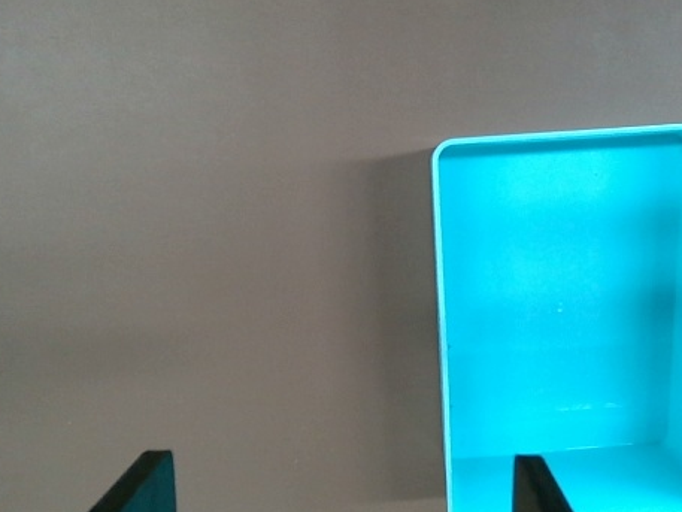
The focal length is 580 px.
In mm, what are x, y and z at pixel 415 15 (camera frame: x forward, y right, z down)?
(466, 61, -195)

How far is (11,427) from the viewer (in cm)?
55.9

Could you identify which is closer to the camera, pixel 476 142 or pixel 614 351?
pixel 476 142

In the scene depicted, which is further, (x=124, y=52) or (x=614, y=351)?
(x=614, y=351)

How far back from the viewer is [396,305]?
518 mm

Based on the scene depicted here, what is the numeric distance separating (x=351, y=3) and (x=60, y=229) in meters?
0.31

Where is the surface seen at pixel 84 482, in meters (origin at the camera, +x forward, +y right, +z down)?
(0.568, -0.244, 0.217)

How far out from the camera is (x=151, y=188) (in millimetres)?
506

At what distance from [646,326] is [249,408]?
1.236 ft

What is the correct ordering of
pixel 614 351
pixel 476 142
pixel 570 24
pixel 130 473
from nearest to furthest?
pixel 130 473, pixel 476 142, pixel 570 24, pixel 614 351

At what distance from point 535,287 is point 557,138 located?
6.31 inches

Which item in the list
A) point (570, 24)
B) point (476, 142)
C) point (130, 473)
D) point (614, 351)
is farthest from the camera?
point (614, 351)

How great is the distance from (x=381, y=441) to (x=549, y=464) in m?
0.16

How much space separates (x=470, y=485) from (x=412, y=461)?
6.2 cm

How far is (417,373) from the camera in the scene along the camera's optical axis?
531 mm

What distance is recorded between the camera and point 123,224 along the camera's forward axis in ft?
1.68

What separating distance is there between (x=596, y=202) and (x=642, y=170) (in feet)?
0.16

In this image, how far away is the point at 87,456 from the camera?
56.2 centimetres

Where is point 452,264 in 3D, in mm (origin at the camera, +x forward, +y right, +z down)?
(510, 100, 8)

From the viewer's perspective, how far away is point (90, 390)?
1.796 ft

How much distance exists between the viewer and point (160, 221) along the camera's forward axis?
0.51 meters

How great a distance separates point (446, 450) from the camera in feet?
1.50

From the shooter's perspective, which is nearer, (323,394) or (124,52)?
(124,52)
